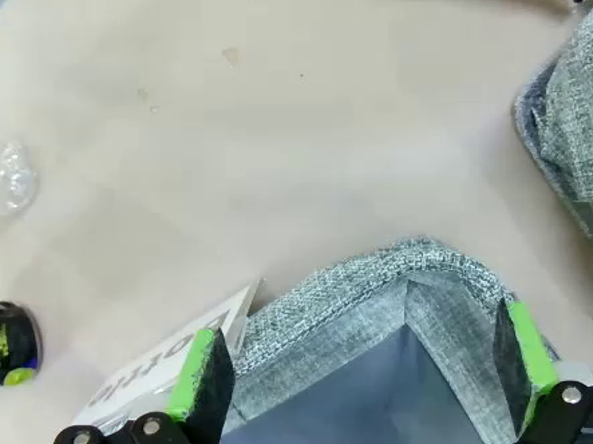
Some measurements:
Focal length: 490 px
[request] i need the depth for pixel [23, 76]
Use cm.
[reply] 30.4 cm
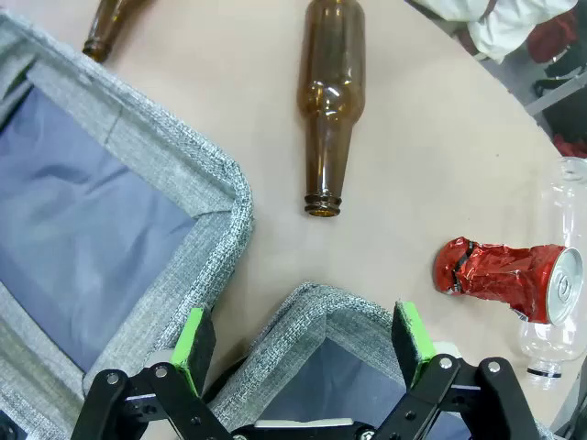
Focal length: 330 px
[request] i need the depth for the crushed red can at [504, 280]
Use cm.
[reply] 19.3 cm
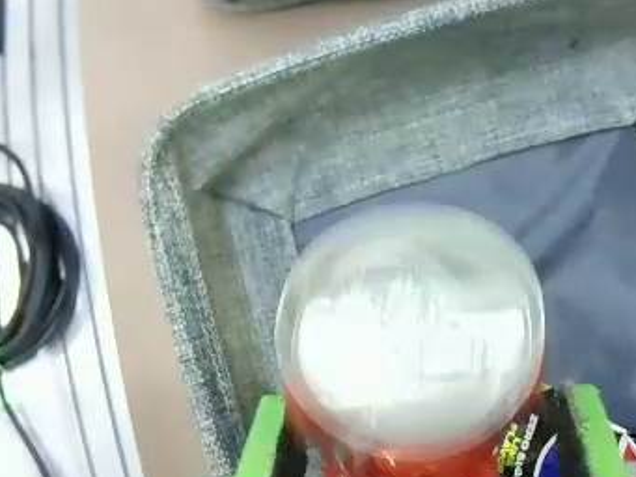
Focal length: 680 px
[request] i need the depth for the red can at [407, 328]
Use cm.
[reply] 13.0 cm
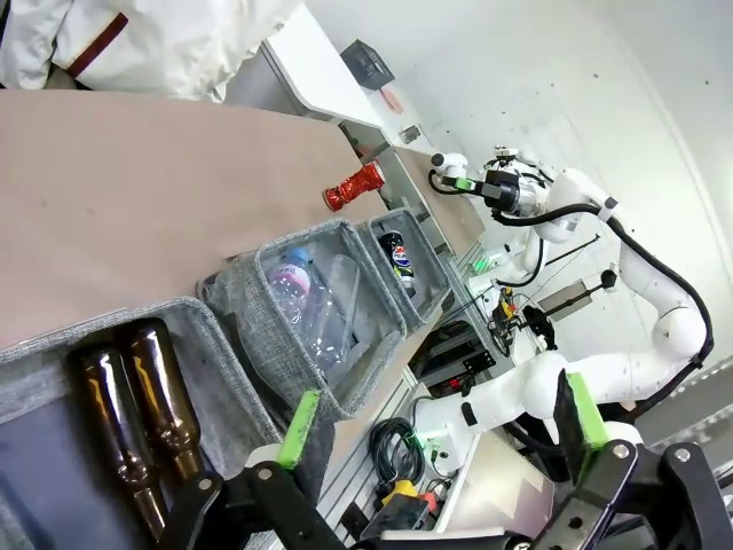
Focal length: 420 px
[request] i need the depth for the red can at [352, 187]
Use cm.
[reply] 81.7 cm
